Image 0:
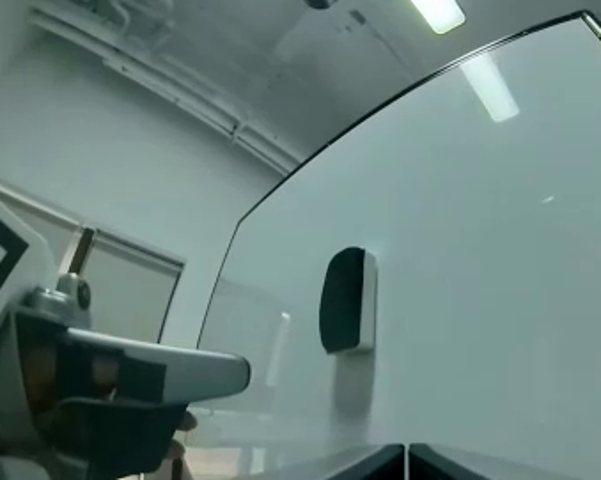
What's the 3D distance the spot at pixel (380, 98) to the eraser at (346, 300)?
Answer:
Approx. 252.7 centimetres
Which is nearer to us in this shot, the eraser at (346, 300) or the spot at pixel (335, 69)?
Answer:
The eraser at (346, 300)
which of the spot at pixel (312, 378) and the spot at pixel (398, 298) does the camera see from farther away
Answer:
The spot at pixel (312, 378)
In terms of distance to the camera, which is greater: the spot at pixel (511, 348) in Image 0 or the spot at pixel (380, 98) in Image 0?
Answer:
The spot at pixel (380, 98) in Image 0
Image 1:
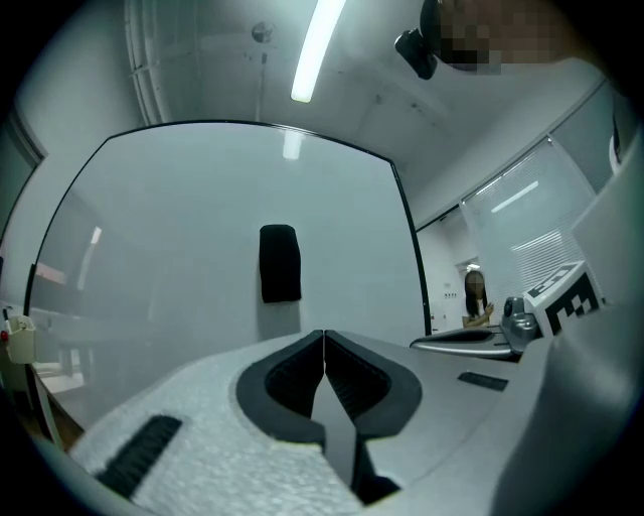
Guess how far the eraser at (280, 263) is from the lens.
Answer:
Approx. 20.0 centimetres
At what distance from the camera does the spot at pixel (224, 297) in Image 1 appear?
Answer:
Approx. 19.1 centimetres
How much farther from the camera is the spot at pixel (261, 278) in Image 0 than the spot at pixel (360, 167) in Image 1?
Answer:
21.7 centimetres
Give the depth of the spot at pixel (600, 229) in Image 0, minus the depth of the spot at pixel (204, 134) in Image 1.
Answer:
-16.7 centimetres
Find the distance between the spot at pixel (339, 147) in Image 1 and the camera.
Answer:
Approx. 39.1 centimetres
